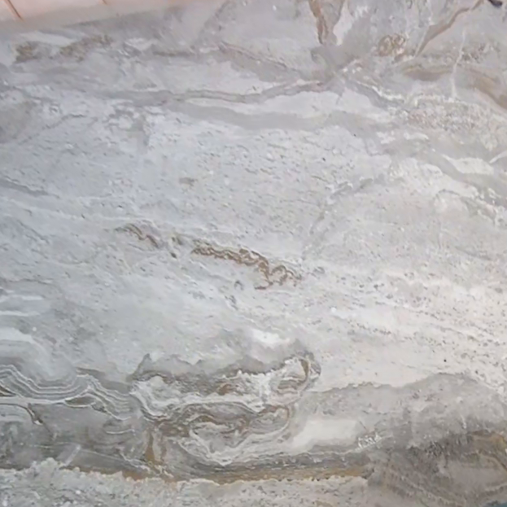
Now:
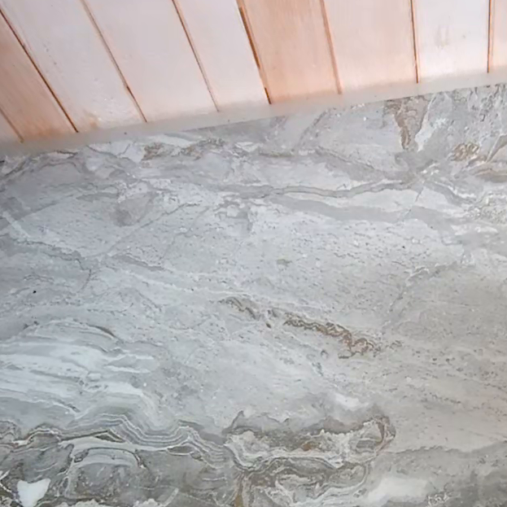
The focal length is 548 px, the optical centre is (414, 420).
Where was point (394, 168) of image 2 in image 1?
[310, 66]
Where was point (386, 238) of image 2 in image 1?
[304, 149]
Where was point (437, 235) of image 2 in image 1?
[361, 144]
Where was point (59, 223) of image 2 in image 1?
out of view
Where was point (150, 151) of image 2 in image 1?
[24, 52]
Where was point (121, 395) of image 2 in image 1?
[8, 342]
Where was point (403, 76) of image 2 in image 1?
out of view
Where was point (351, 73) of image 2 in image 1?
out of view
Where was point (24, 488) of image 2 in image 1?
out of view
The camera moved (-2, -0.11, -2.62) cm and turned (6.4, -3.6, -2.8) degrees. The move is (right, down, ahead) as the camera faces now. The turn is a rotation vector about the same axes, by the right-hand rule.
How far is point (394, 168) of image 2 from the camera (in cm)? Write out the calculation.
Match in image 1: (310, 66)
Lens distortion: small, but non-square pixels can throw off triangulation
Estimated depth ~ 41.6 cm
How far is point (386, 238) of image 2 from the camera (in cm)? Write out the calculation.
Match in image 1: (304, 149)
Lens distortion: small, but non-square pixels can throw off triangulation
Estimated depth ~ 38.9 cm
